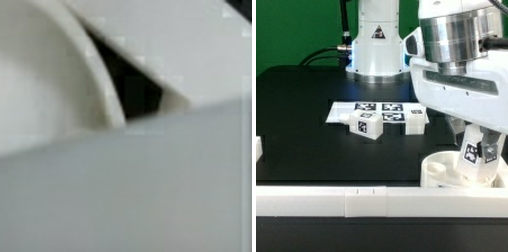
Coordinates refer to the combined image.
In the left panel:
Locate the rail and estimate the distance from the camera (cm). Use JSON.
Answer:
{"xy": [130, 3], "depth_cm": 12.0}

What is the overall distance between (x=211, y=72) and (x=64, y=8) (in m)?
0.048

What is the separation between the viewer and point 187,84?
0.126 meters

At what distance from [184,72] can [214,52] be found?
10mm

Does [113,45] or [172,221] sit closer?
[172,221]

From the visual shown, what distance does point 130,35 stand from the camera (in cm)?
12.0

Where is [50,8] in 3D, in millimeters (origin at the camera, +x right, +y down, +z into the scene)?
(-23, -20, 114)

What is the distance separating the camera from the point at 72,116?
13.5 cm

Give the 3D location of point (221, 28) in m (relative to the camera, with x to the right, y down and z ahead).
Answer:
(0.030, -0.017, 0.127)

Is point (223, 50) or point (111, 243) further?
point (223, 50)

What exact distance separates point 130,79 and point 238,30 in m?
0.039

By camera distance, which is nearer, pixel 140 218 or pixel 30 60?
pixel 140 218

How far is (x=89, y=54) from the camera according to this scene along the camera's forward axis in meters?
0.119

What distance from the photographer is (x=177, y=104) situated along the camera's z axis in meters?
0.131

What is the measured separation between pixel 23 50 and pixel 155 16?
1.78 inches

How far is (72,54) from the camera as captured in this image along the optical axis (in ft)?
0.419

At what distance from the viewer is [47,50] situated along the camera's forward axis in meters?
0.131

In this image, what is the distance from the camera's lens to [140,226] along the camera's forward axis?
0.215 feet
